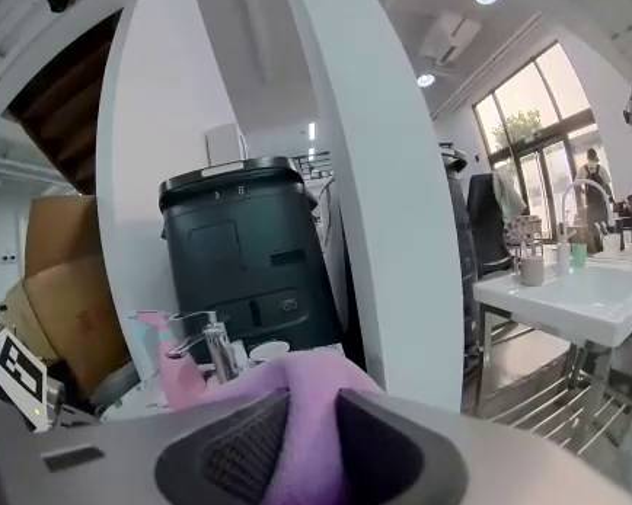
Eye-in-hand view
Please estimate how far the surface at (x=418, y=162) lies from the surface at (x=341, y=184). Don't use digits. nineteen centimetres
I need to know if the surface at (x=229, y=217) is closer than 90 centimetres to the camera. yes
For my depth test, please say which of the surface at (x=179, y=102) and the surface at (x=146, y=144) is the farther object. the surface at (x=179, y=102)
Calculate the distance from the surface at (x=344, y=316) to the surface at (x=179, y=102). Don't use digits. one hundred seventy centimetres
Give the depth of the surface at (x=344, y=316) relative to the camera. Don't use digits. ninety-eight centimetres
